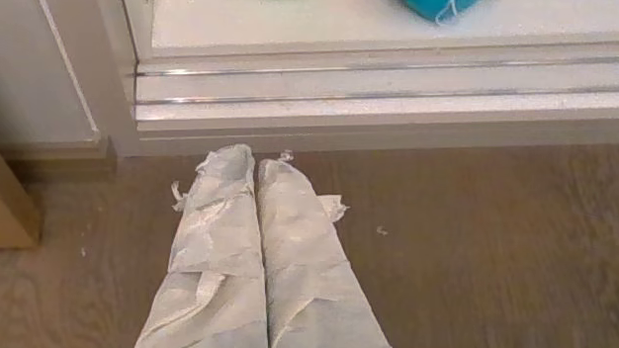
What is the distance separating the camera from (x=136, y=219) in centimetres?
78.7

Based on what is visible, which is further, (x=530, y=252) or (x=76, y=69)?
(x=530, y=252)

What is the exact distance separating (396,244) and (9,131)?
483 millimetres

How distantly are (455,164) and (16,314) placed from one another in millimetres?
579

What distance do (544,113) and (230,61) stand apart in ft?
1.265

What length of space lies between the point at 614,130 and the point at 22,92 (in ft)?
2.362

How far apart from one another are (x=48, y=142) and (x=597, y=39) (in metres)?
0.691

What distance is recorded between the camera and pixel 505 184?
2.822 ft

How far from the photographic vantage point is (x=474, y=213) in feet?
2.744

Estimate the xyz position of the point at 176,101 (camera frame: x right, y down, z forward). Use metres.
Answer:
(-0.168, -0.091, 0.790)

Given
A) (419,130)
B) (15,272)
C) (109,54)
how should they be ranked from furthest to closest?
(419,130) > (15,272) > (109,54)

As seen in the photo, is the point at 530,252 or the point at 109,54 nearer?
the point at 109,54

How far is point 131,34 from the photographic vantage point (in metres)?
0.781

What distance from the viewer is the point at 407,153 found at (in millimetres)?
868

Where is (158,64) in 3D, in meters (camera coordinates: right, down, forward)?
(-0.195, -0.141, 0.810)

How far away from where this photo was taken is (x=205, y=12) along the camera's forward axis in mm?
842

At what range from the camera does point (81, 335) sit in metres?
0.710

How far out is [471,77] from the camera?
0.840 m

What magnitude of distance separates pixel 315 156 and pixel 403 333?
24.8 centimetres

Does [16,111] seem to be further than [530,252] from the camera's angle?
No

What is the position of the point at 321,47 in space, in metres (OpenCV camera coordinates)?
(0.011, -0.160, 0.838)

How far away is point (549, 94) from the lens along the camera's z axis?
84.1cm

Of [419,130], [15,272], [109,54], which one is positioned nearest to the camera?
[109,54]
